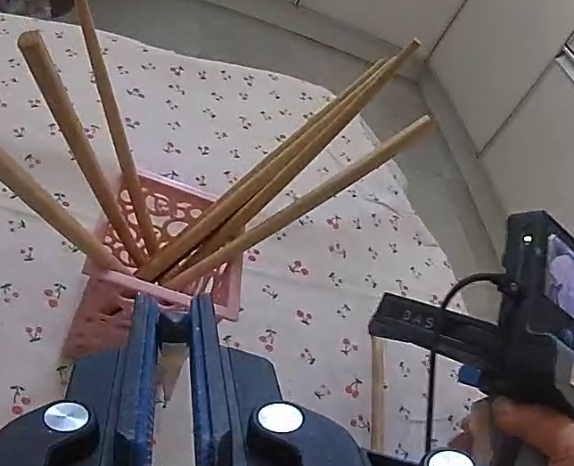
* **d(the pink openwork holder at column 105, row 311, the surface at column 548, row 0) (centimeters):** 114.8
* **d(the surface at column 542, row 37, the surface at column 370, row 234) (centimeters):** 82.0
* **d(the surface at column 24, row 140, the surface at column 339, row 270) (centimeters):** 28.0
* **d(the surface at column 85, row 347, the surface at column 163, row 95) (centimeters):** 28.1
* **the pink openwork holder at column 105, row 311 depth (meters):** 0.269
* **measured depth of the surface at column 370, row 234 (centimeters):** 51.6
